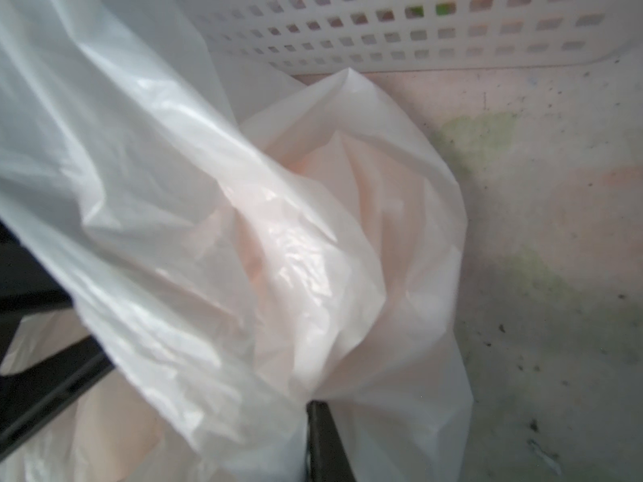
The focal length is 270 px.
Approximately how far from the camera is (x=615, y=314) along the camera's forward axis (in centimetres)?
10.6

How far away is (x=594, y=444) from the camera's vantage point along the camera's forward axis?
0.100m

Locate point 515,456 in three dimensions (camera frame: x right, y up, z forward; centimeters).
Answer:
(7.4, -7.8, 10.6)

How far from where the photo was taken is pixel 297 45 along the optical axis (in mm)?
137

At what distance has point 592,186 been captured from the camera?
116mm

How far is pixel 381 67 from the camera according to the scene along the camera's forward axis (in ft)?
0.479

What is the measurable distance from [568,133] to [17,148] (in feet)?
0.581

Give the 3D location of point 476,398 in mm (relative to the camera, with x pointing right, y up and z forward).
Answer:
(63, -61, 114)

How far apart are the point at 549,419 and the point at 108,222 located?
0.499ft

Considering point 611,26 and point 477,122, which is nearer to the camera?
point 611,26

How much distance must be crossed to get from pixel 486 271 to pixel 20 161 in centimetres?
14.9

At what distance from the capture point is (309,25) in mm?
125

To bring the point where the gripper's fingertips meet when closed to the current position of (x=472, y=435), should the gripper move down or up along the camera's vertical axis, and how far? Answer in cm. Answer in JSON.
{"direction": "down", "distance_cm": 2.0}

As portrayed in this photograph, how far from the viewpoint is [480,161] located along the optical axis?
13.2 cm

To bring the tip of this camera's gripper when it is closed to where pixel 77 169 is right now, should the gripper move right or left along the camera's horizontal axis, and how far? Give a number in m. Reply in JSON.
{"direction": "left", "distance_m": 0.037}

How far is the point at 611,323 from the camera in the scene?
0.348ft

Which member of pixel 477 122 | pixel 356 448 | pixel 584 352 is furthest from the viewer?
pixel 477 122

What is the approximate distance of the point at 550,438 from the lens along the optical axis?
4.10 inches

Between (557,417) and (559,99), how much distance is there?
122 mm

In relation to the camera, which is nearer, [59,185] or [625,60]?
[59,185]

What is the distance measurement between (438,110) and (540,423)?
133mm

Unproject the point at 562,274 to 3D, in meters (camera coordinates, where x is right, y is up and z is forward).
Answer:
(0.095, -0.012, 0.114)

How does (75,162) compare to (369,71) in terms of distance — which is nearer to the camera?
(75,162)

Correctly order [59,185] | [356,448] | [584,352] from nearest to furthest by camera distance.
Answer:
[59,185], [356,448], [584,352]

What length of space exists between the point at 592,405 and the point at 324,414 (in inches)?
3.95

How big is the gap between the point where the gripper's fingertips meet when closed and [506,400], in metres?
0.083

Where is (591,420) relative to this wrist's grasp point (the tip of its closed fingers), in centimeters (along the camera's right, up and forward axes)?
(10.4, -0.6, 1.0)
